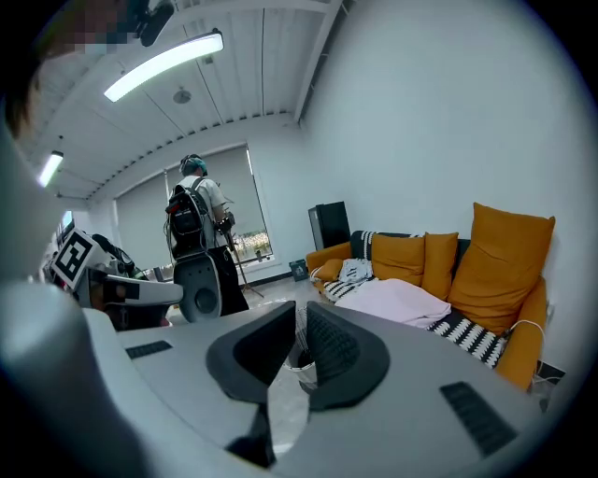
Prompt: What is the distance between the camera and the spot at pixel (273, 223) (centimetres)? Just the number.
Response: 225

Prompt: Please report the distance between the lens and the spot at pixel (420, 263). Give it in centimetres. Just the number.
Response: 66

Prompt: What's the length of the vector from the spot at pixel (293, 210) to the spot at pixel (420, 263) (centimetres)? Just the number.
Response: 189

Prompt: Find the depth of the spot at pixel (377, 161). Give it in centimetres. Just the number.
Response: 101

